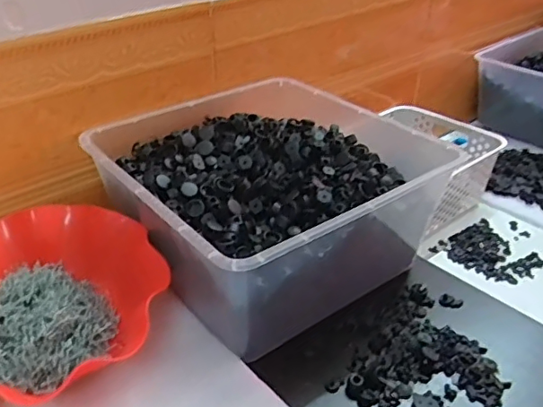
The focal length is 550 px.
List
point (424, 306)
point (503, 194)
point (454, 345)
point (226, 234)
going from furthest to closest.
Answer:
point (503, 194)
point (424, 306)
point (454, 345)
point (226, 234)

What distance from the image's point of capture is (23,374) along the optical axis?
460mm

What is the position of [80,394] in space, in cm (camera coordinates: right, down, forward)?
(-16.3, 16.2, 46.2)

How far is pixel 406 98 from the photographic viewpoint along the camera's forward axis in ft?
3.653

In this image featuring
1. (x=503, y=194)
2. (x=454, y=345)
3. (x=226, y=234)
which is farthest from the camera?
(x=503, y=194)

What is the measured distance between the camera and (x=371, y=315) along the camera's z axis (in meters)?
0.566

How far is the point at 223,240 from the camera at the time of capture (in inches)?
18.41

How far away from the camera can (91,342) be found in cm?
49.6

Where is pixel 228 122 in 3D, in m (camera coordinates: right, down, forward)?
(-0.048, -0.091, 0.617)

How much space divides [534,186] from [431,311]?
1.738 feet

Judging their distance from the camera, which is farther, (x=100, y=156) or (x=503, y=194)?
(x=503, y=194)

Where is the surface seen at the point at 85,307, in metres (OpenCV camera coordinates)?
(-0.176, 0.099, 0.516)

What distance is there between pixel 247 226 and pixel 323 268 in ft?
0.262

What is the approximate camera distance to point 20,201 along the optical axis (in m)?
0.576

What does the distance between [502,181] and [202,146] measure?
63.6cm

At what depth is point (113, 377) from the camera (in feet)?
1.560

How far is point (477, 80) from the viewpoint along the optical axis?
1194 mm

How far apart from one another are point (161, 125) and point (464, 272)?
0.478 metres

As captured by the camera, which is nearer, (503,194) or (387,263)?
(387,263)

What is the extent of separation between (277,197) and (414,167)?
0.197 metres

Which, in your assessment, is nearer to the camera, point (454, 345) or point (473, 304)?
point (454, 345)

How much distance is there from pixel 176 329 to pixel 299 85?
0.362 metres

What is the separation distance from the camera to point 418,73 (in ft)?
3.422
